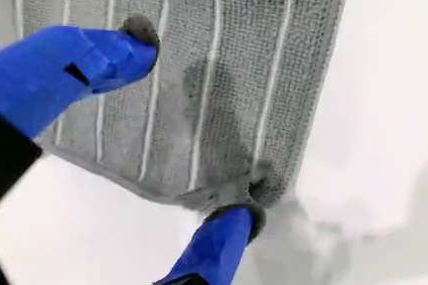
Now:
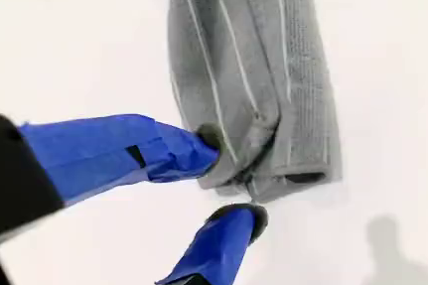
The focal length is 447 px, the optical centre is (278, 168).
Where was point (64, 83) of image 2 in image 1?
out of view
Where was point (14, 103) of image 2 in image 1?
out of view
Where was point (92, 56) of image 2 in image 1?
out of view
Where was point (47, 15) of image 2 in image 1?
out of view
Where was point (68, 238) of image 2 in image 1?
out of view
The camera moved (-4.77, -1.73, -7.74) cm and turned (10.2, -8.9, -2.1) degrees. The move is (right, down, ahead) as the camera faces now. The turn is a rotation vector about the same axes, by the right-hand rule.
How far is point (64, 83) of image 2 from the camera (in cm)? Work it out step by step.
Same point in image 1: out of view, so can't triangulate
Depth by eye ≈ 40.8 cm
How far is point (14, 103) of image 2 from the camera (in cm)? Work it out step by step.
Same point in image 1: out of view, so can't triangulate
Depth by eye ≈ 45.7 cm
